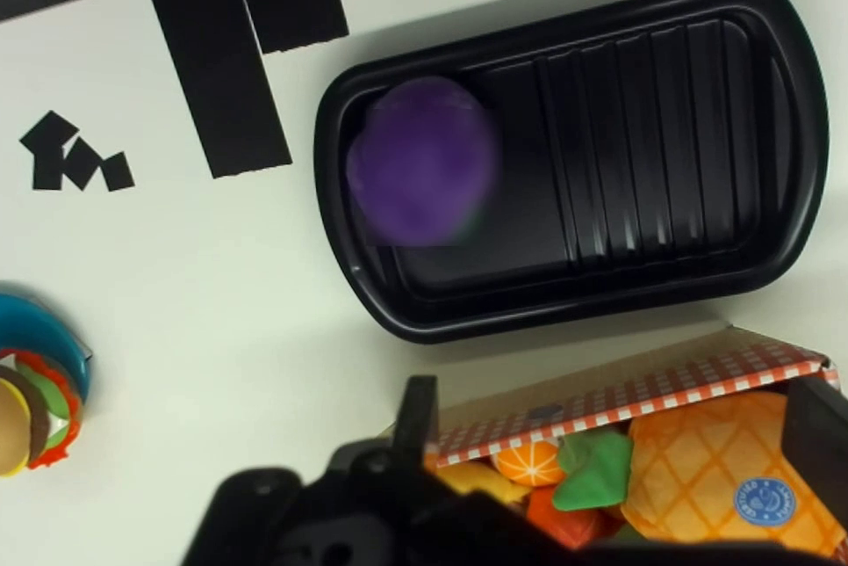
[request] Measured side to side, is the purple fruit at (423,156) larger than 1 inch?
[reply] yep
